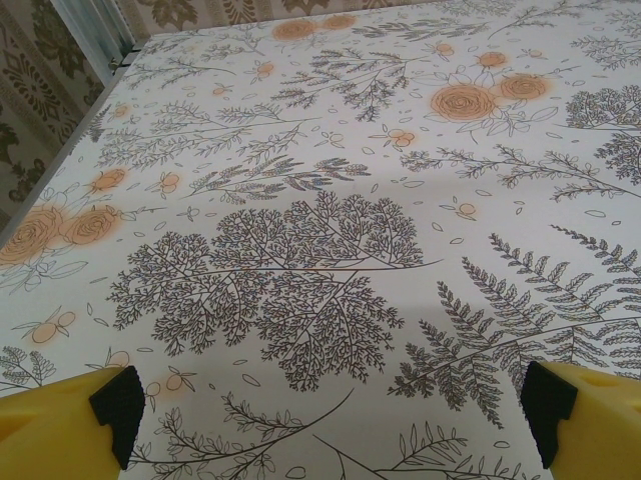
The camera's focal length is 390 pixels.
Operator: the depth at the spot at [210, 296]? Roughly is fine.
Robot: 7 in
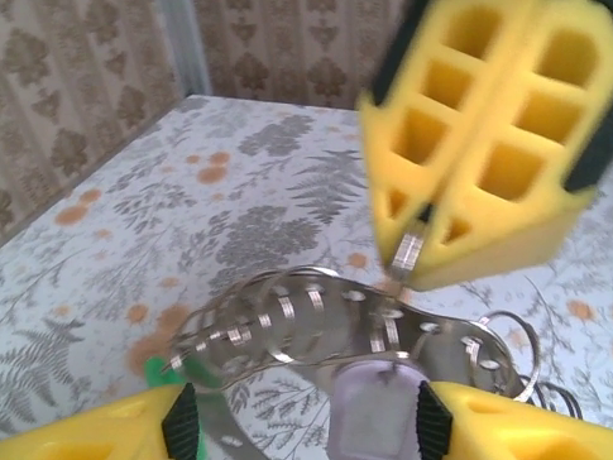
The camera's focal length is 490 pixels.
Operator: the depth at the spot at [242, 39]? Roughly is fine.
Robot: 32 in
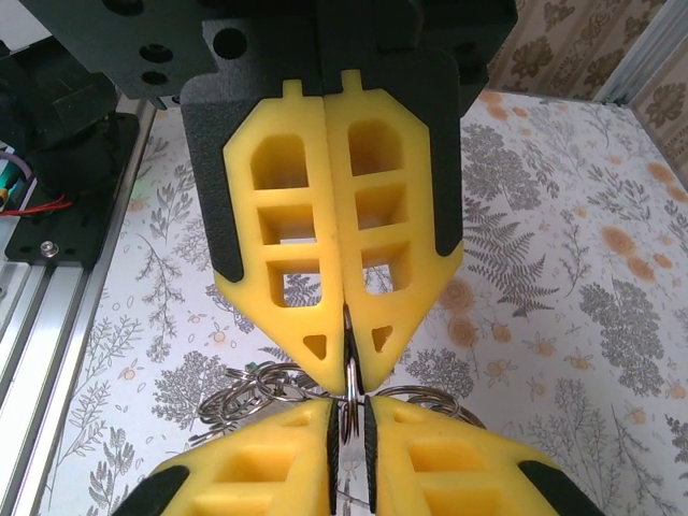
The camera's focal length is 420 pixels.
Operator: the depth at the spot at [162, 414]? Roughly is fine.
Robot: 12 in
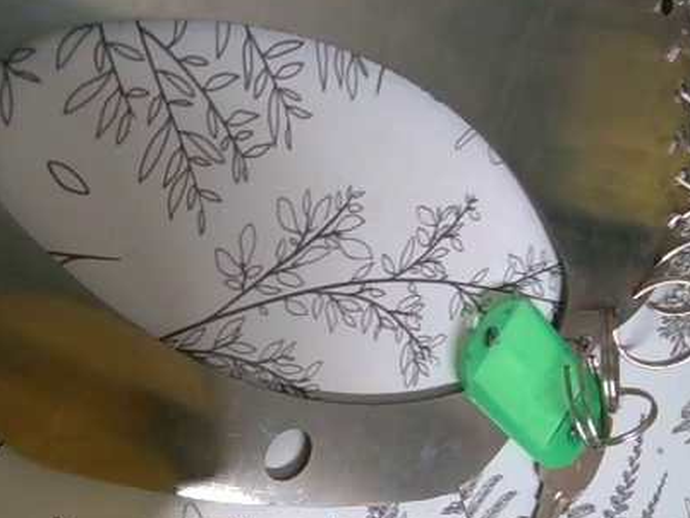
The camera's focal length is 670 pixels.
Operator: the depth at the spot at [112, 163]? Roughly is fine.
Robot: 3 in
